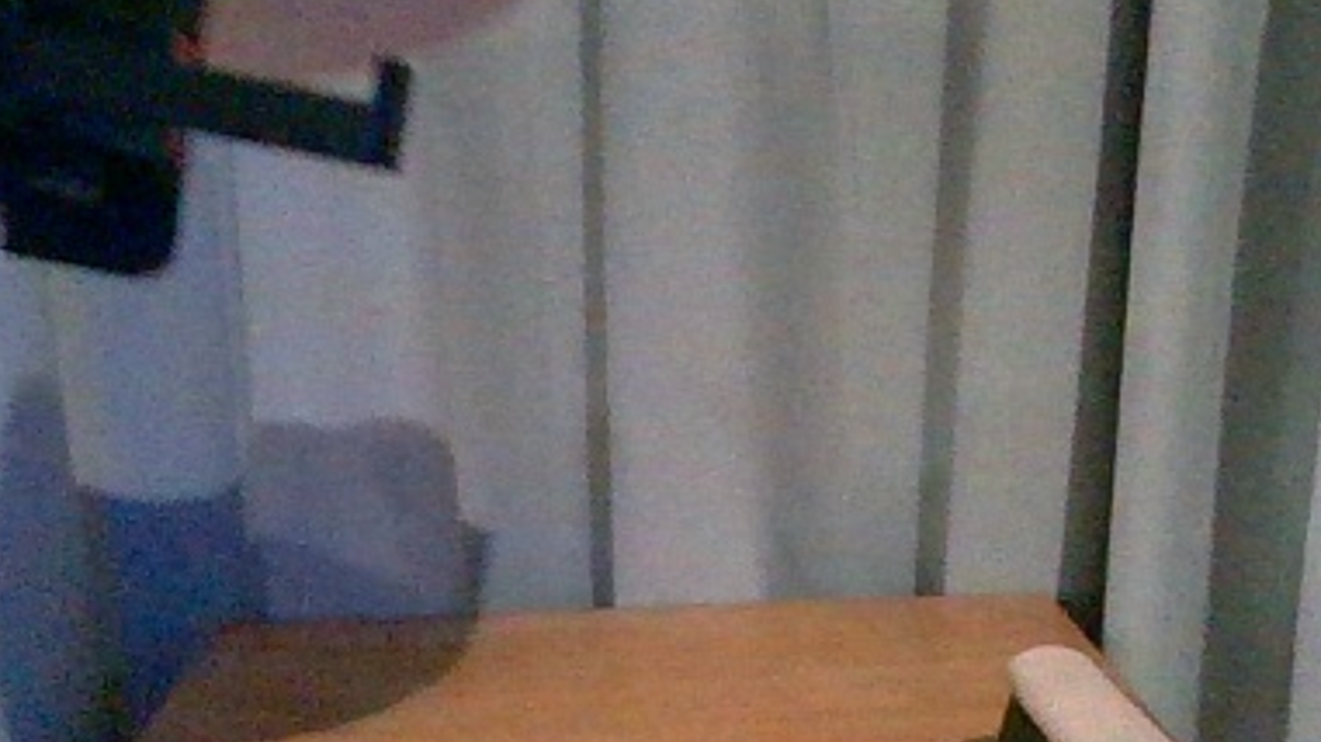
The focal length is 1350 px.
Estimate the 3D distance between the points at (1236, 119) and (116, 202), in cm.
68.3
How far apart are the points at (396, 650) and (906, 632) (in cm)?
30.8
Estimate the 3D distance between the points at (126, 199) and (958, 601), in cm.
64.9
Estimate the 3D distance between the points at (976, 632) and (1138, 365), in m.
0.206
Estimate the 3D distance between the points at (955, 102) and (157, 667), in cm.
55.1
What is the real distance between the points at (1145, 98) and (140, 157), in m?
0.575
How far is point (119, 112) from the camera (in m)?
0.225
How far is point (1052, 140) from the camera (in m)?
0.730
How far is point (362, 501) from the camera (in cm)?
83.1
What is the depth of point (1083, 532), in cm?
75.8
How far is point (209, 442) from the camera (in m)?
0.829
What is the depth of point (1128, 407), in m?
0.724
